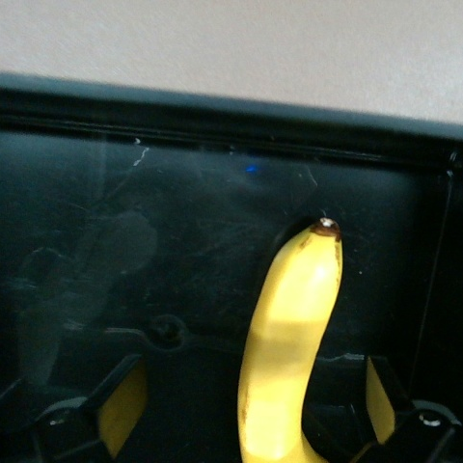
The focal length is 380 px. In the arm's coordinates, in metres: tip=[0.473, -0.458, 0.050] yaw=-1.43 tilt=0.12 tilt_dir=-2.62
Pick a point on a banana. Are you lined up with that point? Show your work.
Banana: at (292, 317)
Going straight down, the gripper lands at: (256, 360)
Gap right in the picture ≈ 0.017 m
Gap up in the picture ≈ 0.022 m
Picture right, in the arm's axes = (cos(yaw), sin(yaw)) = (cos(-1.43), sin(-1.43)) = (0.140, -0.990)
Picture up, in the arm's axes = (-sin(yaw), cos(yaw)) = (0.990, 0.140)
Move = gap right × picture right + gap up × picture up = 0.017 × (0.140, -0.990) + 0.022 × (0.990, 0.140) = (0.024, -0.014) m
Target = tip + move = (0.473, -0.458) + (0.024, -0.014) = (0.497, -0.472) m
Length of the move = √(0.024² + (-0.014)²) = 0.028 m
Lined up (within 0.02 m)? 0.028 ≥ 0.02, so no
